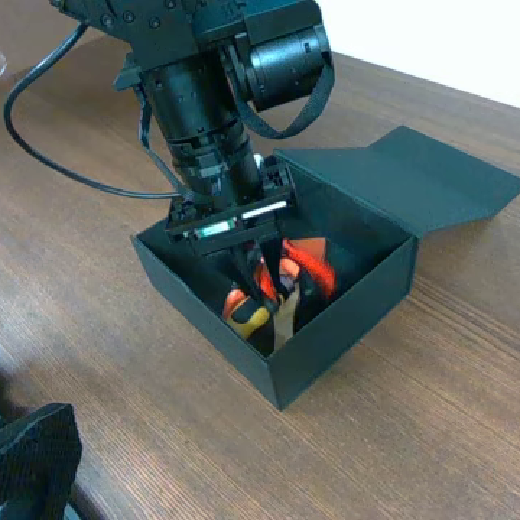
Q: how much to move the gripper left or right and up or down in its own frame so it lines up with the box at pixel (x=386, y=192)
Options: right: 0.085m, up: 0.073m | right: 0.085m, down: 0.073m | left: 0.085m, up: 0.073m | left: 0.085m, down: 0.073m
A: right: 0.085m, down: 0.073m
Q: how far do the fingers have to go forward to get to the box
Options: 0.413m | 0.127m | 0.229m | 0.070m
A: 0.413m
